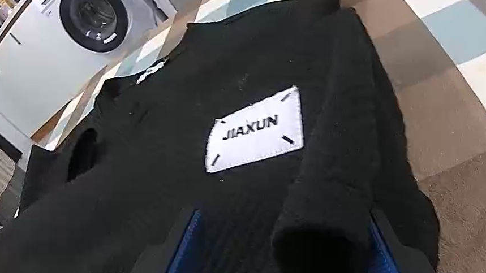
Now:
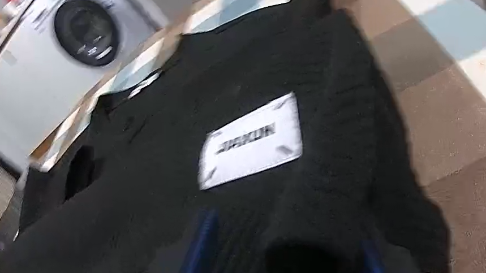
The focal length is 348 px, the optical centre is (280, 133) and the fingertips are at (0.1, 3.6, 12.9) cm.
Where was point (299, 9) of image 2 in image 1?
[306, 5]
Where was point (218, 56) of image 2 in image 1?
[224, 47]
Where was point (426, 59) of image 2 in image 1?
[427, 61]
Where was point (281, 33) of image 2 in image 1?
[288, 28]
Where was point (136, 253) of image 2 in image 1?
[136, 240]
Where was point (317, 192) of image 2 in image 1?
[324, 183]
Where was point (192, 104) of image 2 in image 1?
[197, 93]
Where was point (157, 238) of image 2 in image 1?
[156, 228]
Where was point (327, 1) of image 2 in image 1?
[334, 0]
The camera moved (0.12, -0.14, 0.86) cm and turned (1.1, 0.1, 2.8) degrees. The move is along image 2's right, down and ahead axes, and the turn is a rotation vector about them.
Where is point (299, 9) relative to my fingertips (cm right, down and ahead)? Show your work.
Same point in image 1: (306, 5)
Lens distortion: small
With the camera's turn undone = (306, 5) rotated by (-1.1, -0.1, -2.8) degrees = (299, 11)
Disparity in y = 11 − 9 = 2 px, too small to triangulate
Depth ≈ 28.6 cm
Right of the camera ≈ 1.6 cm
Down from the camera ≈ -10.7 cm
From the fingertips = (right, down, depth) − fingertips = (1.6, -10.7, 28.6) − (0.1, 3.6, 12.9) = (1.5, -14.3, 15.7) cm
Between the fingers? no
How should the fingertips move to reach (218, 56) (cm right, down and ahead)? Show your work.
Same point in image 1: (224, 47)
Lens distortion: small
With the camera's turn undone = (224, 47) rotated by (-1.1, -0.1, -2.8) degrees = (220, 57)
Disparity in x = 220 − 218 = 2 px, too small to triangulate
Depth ≈ 33.1 cm
Right of the camera ≈ -6.1 cm
Down from the camera ≈ -7.6 cm
From the fingertips = (right, down, depth) − fingertips = (-6.1, -7.6, 33.1) − (0.1, 3.6, 12.9) = (-6.2, -11.2, 20.2) cm
Between the fingers? no
